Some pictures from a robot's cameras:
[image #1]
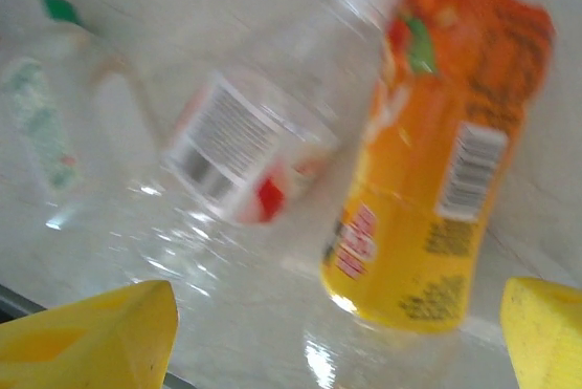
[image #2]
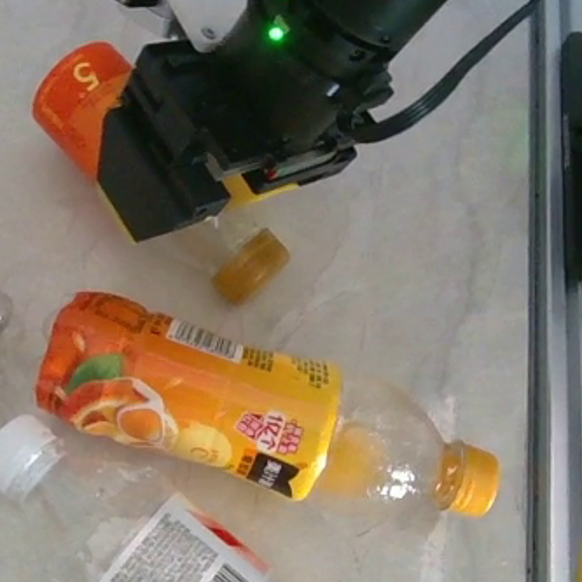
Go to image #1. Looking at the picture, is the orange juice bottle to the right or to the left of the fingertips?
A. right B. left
A
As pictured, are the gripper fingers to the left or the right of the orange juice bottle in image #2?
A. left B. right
B
